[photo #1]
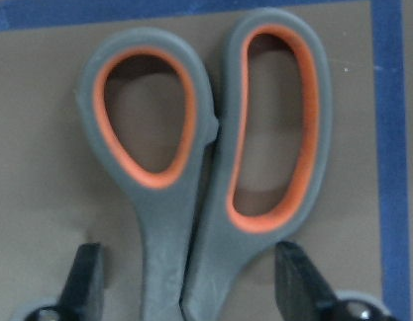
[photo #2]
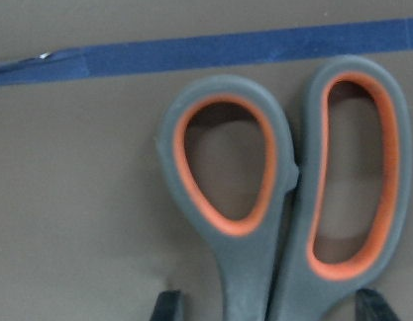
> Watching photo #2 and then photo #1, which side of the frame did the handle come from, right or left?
Right
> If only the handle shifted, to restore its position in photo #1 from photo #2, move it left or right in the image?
Left
